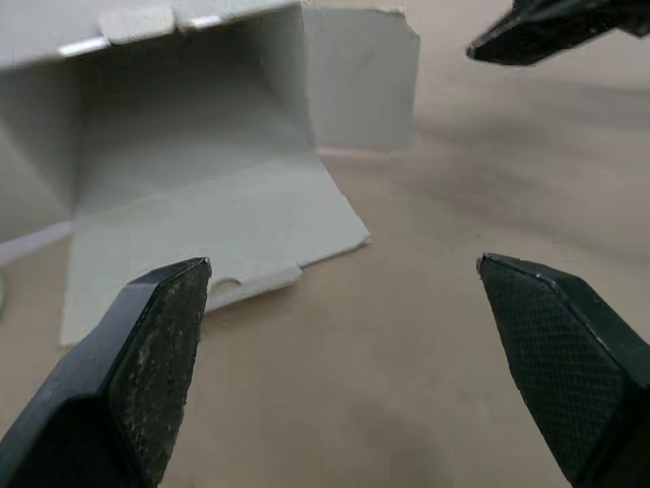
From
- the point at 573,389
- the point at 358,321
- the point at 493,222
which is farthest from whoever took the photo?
the point at 493,222

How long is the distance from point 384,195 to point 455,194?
0.134 feet

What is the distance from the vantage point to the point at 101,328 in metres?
0.06

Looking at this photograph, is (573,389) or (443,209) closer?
(573,389)

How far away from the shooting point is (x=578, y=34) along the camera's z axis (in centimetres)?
19.9

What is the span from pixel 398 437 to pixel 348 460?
1.7 cm

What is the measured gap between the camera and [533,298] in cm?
7.7

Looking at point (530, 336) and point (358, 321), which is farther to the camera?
point (358, 321)

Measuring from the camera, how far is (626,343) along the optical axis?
0.06 m

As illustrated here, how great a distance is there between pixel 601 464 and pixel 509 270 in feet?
0.13

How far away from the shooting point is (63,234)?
9.17 inches

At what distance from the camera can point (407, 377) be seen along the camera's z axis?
5.83 inches

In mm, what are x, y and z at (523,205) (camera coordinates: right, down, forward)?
(109, -21, 217)

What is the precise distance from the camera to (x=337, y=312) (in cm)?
17.8

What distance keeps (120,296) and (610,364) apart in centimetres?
8.0

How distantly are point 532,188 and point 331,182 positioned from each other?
0.12 metres

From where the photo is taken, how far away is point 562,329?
2.69 inches

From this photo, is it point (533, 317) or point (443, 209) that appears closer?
point (533, 317)

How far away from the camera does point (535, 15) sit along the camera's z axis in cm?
19.8

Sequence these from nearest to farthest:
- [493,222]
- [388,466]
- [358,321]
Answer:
[388,466] < [358,321] < [493,222]

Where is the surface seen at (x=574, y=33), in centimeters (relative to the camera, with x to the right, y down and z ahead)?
(12.7, -10.7, 19.9)

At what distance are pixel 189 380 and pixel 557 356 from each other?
7.1cm

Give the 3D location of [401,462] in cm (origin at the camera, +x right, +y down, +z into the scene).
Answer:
(2.3, 6.4, 11.6)
